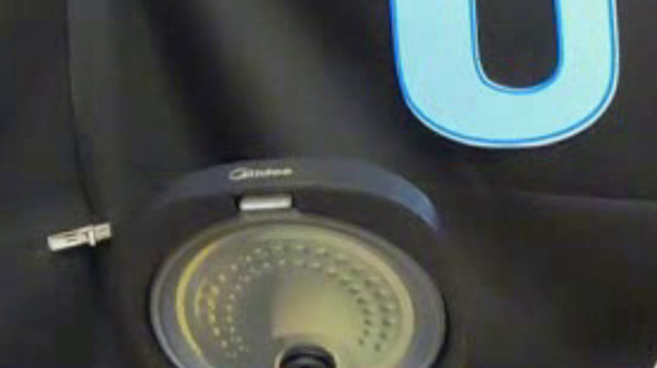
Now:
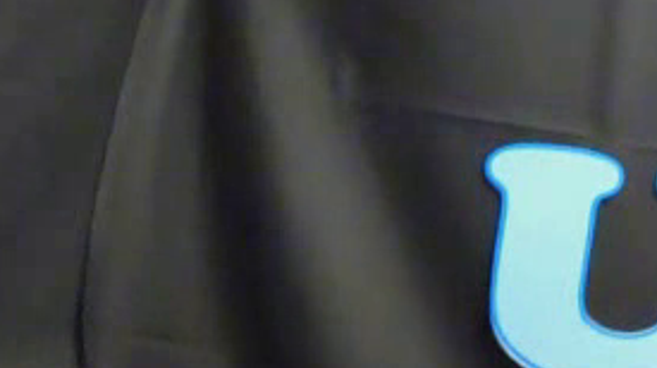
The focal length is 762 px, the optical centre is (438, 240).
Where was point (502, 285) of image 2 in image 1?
[406, 64]
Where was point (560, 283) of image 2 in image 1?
[456, 52]
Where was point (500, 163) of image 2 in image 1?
out of view
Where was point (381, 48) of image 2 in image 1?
out of view
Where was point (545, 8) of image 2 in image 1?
out of view
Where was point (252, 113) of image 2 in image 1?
out of view
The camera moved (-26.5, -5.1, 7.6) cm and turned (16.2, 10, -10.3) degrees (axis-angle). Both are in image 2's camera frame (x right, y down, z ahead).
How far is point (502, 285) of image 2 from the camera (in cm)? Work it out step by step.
In image 1: (406, 64)
Lens distortion: too large to triangulate
Depth: about 90.1 cm
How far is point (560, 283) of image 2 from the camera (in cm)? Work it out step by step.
In image 1: (456, 52)
Lens distortion: too large to triangulate
Depth: about 88.8 cm
